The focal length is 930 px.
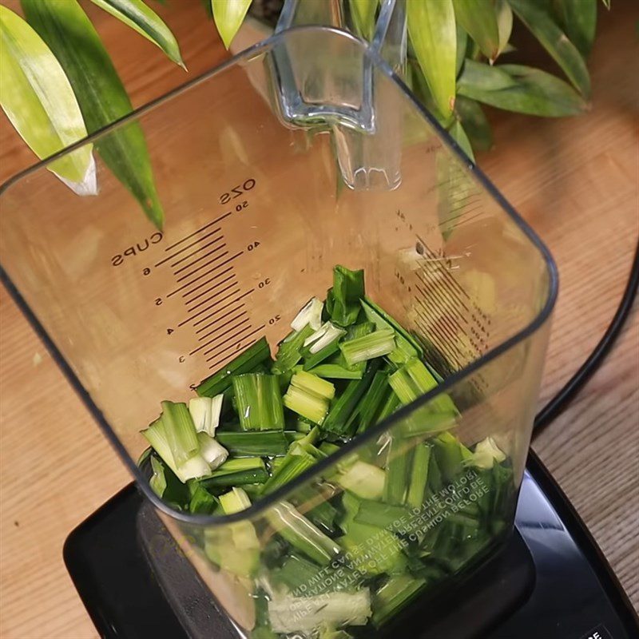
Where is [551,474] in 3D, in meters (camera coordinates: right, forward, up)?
(0.15, 0.60, -0.10)

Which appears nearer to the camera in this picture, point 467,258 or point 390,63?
point 467,258

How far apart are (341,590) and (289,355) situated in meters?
0.14

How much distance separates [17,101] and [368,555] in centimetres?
28

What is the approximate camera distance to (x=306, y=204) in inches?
21.0

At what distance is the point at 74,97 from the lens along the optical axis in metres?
0.47

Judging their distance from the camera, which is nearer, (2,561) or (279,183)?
(279,183)

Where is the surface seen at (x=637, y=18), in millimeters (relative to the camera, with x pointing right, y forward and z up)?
(254, 741, 240)

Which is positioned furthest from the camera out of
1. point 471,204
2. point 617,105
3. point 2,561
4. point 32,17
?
point 617,105

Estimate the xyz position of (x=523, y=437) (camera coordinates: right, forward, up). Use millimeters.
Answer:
(100, 454, -58)

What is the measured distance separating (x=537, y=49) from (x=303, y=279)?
33 centimetres

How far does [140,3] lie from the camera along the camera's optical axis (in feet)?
1.60

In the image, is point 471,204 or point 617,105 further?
point 617,105

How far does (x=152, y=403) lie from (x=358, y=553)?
0.52ft

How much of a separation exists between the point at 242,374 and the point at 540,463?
0.18 m

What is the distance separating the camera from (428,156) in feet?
1.42

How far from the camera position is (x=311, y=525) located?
388mm

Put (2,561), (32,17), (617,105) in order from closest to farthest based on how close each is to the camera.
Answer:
(32,17) → (2,561) → (617,105)

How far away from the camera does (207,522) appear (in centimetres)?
33

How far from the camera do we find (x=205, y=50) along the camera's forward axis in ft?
2.48

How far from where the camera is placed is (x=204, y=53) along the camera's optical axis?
76 cm

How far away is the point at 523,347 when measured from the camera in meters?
0.36

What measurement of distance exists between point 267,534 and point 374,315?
18 cm
